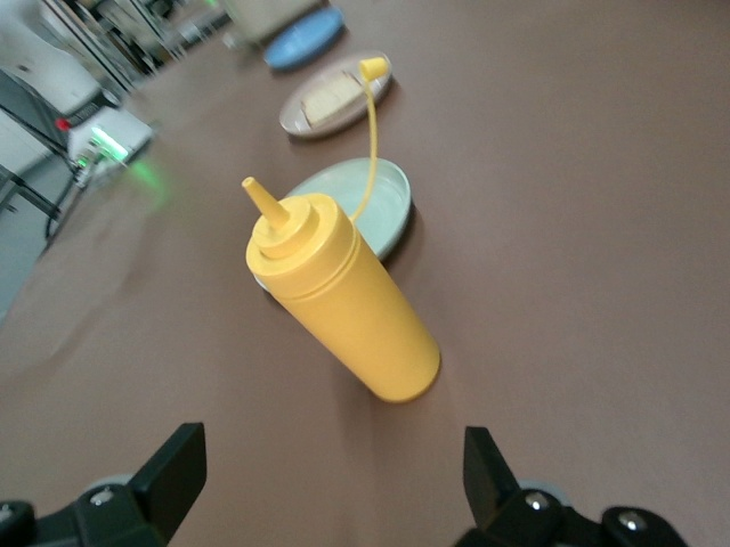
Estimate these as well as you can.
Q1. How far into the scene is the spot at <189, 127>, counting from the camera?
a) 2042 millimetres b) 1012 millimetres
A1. b) 1012 millimetres

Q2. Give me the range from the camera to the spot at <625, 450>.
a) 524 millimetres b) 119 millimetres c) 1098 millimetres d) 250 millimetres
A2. d) 250 millimetres

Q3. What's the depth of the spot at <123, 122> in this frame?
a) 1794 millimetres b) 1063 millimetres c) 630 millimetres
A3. b) 1063 millimetres

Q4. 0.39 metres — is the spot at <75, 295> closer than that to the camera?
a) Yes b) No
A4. b) No

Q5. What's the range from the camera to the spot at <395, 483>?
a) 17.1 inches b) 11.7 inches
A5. b) 11.7 inches

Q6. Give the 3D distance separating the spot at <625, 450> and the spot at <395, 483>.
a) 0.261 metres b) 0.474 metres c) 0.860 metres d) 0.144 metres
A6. d) 0.144 metres

